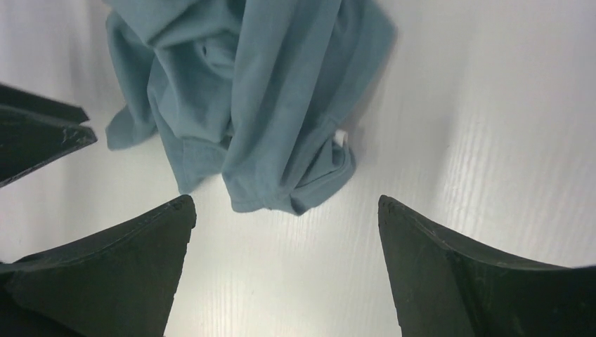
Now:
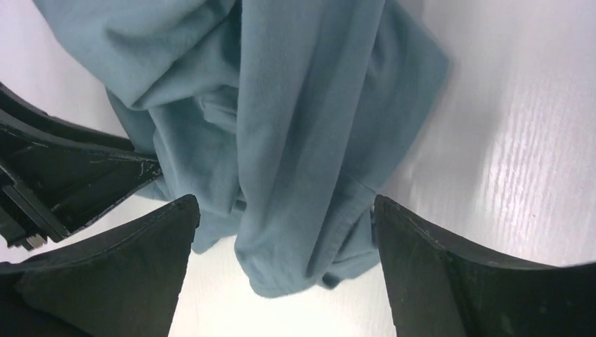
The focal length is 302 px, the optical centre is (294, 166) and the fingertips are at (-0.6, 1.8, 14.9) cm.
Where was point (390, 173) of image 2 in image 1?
[348, 108]
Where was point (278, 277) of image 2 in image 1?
[257, 188]
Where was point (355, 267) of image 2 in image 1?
[319, 191]
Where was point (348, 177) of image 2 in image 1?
[317, 111]
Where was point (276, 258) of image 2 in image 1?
[257, 171]
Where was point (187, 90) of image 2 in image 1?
[197, 31]
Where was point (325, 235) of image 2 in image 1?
[296, 154]
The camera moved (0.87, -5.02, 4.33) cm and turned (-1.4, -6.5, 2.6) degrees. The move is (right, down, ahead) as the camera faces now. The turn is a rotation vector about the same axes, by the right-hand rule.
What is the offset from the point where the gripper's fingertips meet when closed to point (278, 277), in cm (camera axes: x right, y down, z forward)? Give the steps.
Match in image 1: (257, 188)
Lens distortion: small
Corrected for the turn = (257, 188) rotated by (1.4, 6.5, -2.6) degrees = (292, 181)
Disparity in y = 181 − 277 = -96 px
Pixels from centre = 181 − 166 = 15 px
Depth = (focal length × move down − pixels from centre × move ahead) ÷ disparity = (302 × (-5.02) − 15 × 4.33) ÷ (-96) = (-1516.04 − 64.95) ÷ (-96) = -1580.99 ÷ (-96) = 16.5 cm
Right of the camera = (x − centre x) × depth ÷ focal length = (278 − 294) × 16.5 ÷ 302 = -0.9 cm
Down from the camera = (y − centre y) × depth ÷ focal length = (277 − 166) × 16.5 ÷ 302 = 6.1 cm
From the fingertips = (right, down, depth) − fingertips = (-0.9, 6.1, 16.5) − (-0.6, 1.8, 14.9) = (-0.3, 4.3, 1.6) cm
Would closing now pinch that exact spot? no
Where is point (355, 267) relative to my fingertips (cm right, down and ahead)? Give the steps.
Match in image 1: (319, 191)
Lens distortion: small
Corrected for the turn = (319, 191) rotated by (1.4, 6.5, -2.6) degrees = (355, 182)
Disparity in y = 182 − 267 = -85 px
Pixels from centre = 182 − 166 = 16 px
Depth = (focal length × move down − pixels from centre × move ahead) ÷ disparity = (302 × (-5.02) − 16 × 4.33) ÷ (-85) = (-1516.04 − 69.28) ÷ (-85) = -1585.32 ÷ (-85) = 18.7 cm
Right of the camera = (x − centre x) × depth ÷ focal length = (355 − 294) × 18.7 ÷ 302 = 3.8 cm
Down from the camera = (y − centre y) × depth ÷ focal length = (267 − 166) × 18.7 ÷ 302 = 6.3 cm
From the fingertips = (right, down, depth) − fingertips = (3.8, 6.3, 18.7) − (-0.6, 1.8, 14.9) = (4.4, 4.5, 3.8) cm
Would closing now pinch that exact spot? no
